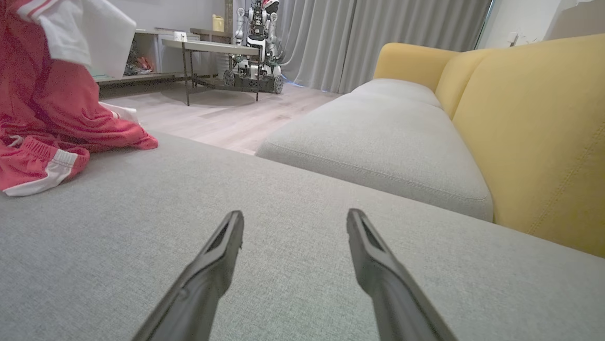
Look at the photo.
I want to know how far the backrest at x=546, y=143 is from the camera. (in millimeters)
473mm
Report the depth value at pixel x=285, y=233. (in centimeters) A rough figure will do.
27cm
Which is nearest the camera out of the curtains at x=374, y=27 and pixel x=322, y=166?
Pixel x=322, y=166
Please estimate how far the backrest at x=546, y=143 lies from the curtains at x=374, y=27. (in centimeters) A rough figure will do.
329cm
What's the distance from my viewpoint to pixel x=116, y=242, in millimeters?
222mm
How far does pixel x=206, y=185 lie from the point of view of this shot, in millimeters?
329mm
